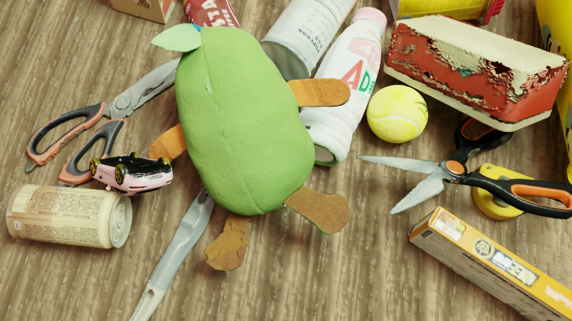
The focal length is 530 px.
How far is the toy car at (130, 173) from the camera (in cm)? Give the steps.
Edge pixels: (92, 177), (171, 164)
Real span across the line of sight ≈ 8.3 cm
Span in the image = √((171 - 92)² + (177 - 164)²) = 80 px
Depth = focal length · real span / span in the image = 530 · 8.3 / 80 = 55.0 cm
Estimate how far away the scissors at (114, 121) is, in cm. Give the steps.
Edge pixels: (26, 153), (174, 79)
Real span across the line of sight ≈ 19.4 cm
Span in the image = √((174 - 26)² + (153 - 79)²) = 165 px
Depth = focal length · real span / span in the image = 530 · 19.4 / 165 = 62.3 cm
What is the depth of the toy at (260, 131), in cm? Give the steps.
Edge pixels: (229, 26), (229, 270)
Real span across the line of sight ≈ 24.4 cm
Span in the image = 270 - 26 = 244 px
Depth = focal length · real span / span in the image = 530 · 24.4 / 244 = 53.0 cm
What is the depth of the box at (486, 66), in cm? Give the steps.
Edge pixels: (388, 46), (554, 102)
Real span across the line of sight ≈ 18.5 cm
Span in the image = √((554 - 388)² + (102 - 46)²) = 175 px
Depth = focal length · real span / span in the image = 530 · 18.5 / 175 = 56.0 cm
